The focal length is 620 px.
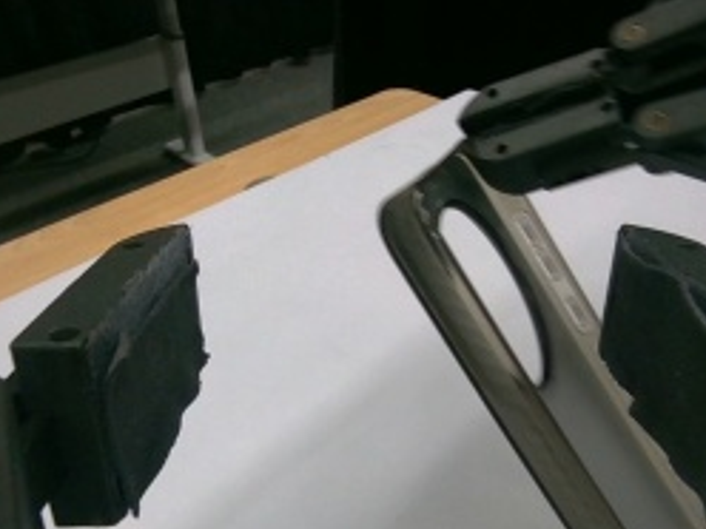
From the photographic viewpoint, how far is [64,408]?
0.073 m

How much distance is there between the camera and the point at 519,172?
6.56 inches

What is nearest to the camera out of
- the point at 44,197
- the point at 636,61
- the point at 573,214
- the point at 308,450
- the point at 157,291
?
the point at 157,291

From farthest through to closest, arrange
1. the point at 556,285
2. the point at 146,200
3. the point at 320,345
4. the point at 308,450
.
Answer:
the point at 146,200 > the point at 320,345 > the point at 308,450 > the point at 556,285

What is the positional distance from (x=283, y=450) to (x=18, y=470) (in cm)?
23.4

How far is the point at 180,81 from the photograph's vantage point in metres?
1.796

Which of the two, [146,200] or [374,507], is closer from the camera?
[374,507]

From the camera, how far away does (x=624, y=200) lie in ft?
1.490

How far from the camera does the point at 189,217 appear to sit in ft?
1.484

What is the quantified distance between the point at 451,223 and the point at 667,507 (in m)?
0.293

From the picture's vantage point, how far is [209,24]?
7.689ft

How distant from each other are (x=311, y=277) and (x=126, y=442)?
0.312m

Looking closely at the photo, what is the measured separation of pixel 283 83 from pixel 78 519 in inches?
100.79

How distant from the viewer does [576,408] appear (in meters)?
0.172

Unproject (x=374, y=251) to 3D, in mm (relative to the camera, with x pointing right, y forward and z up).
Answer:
(14, 412, 8)

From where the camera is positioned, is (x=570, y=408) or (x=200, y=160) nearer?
(x=570, y=408)

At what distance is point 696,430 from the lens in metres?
0.088

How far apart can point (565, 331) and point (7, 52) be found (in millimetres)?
2079

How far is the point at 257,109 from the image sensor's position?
2.314 metres

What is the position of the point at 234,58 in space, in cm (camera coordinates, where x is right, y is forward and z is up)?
(-46.7, 248.1, 81.4)

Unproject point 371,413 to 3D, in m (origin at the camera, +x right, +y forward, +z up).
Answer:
(0.009, 0.300, -0.073)

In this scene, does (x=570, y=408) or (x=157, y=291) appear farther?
(x=570, y=408)

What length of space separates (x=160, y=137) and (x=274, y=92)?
52.1 cm
